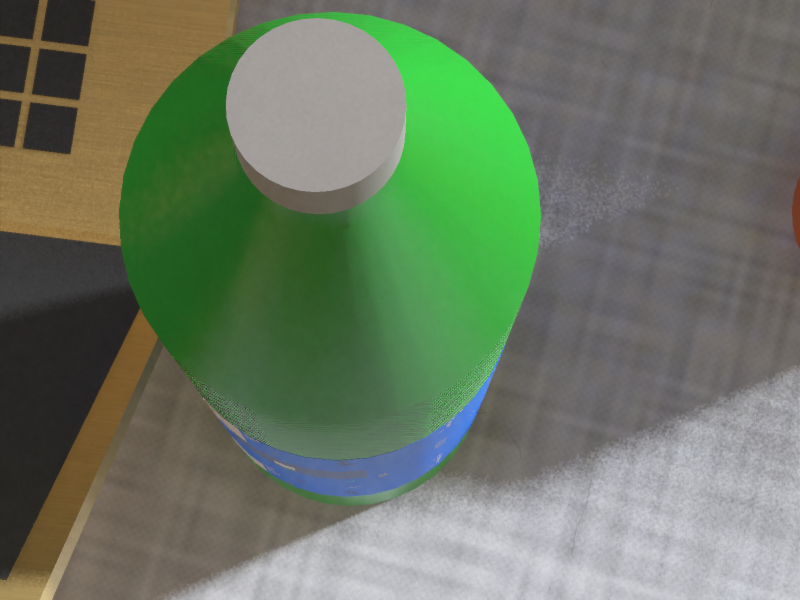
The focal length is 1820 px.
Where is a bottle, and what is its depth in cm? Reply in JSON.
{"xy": [333, 246], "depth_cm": 32.8}
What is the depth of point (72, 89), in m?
0.612
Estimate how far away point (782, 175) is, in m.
0.622
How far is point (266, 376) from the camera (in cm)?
36.2
